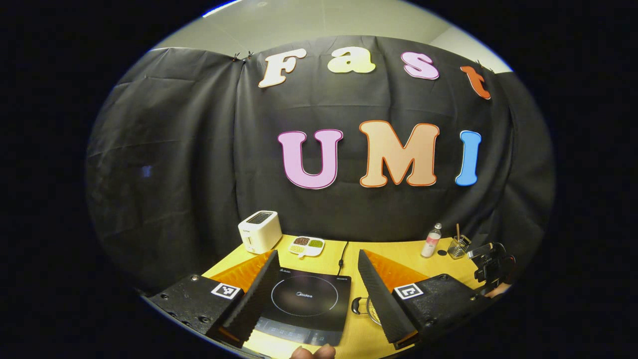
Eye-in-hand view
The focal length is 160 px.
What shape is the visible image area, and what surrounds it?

Rounded, surrounded by black

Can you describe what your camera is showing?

A fisheye view shows gripper jaws over a wooden-coloured table with a black cooktop, a white toaster and other items, in front of a dark curtain with colourful letters.

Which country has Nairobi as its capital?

Kenya

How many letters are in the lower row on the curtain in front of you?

There are three letters in the lower row.

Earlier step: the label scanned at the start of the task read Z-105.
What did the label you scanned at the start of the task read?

Z-105

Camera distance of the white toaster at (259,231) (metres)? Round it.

Around 0.51 meters.

